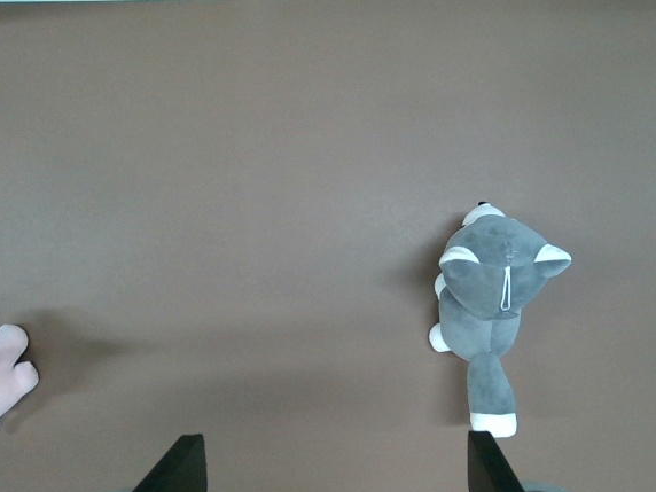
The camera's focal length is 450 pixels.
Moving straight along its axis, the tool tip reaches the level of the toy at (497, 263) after 30.2 centimeters.
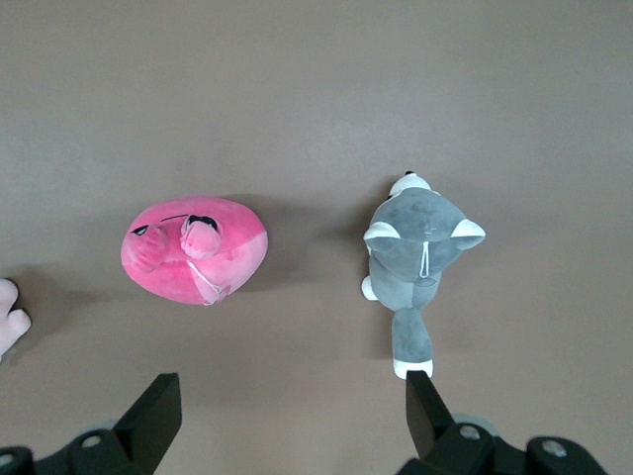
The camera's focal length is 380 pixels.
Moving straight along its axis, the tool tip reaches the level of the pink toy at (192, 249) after 24.5 centimeters.
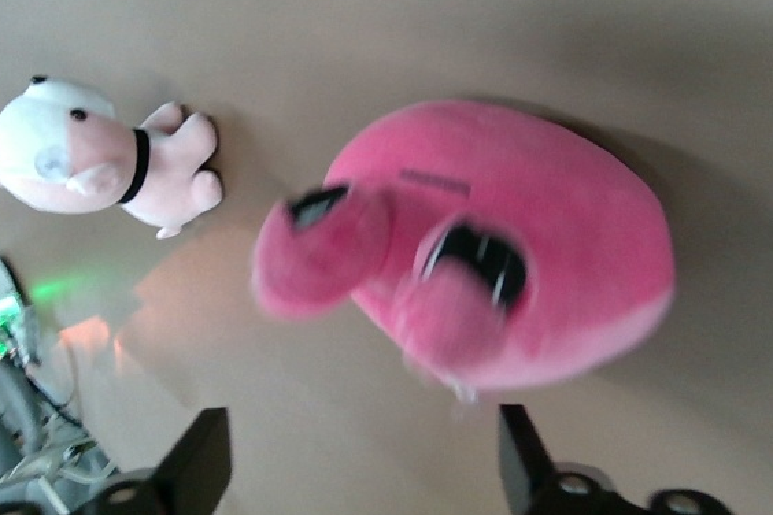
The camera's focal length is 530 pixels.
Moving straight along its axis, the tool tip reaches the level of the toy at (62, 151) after 26.0 centimeters.
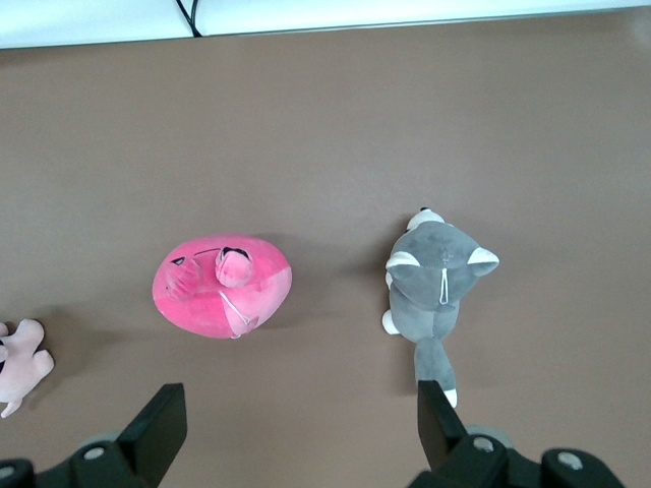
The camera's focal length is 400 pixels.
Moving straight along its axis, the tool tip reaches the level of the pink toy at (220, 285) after 31.4 centimeters.
